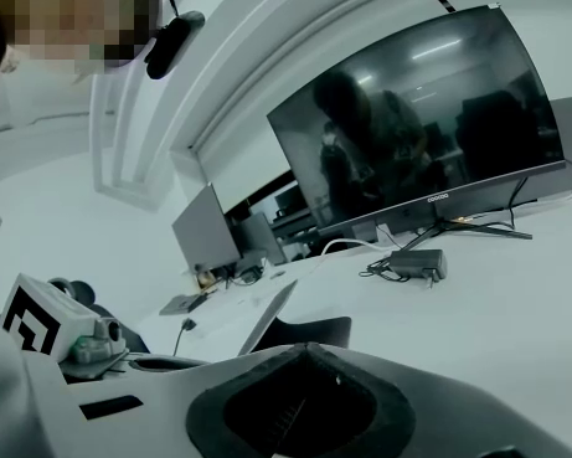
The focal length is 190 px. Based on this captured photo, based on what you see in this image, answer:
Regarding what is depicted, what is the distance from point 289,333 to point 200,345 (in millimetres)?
255

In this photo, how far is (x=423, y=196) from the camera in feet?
1.077

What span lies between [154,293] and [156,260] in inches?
12.65

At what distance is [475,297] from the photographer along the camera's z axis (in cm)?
16.0

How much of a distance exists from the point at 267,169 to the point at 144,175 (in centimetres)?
147.5

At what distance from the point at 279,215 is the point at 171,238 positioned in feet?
4.191

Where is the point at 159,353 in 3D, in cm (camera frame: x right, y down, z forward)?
(-38.0, 34.5, 42.3)

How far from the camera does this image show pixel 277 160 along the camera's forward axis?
100.5 cm

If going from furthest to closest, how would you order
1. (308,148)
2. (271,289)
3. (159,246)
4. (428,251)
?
1. (159,246)
2. (271,289)
3. (308,148)
4. (428,251)

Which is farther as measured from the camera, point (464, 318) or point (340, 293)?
point (340, 293)

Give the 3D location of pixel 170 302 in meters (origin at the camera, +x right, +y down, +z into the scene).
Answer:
(-0.698, 0.415, 0.981)

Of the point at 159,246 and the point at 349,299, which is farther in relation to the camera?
the point at 159,246

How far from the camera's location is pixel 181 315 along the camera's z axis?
72.2 centimetres

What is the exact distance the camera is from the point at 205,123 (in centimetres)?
118.3

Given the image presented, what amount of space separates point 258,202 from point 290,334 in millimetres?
1119

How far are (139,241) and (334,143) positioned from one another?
1.942 meters

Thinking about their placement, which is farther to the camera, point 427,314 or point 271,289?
point 271,289

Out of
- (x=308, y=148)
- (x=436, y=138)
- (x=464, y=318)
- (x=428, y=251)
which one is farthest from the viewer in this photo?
(x=308, y=148)

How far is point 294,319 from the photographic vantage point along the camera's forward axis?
33.3 cm

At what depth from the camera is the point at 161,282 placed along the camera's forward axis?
1605 mm

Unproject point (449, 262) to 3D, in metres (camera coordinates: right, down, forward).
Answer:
(0.293, 0.052, 0.260)

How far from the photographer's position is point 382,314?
23.2cm

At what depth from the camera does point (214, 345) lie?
14.07 inches
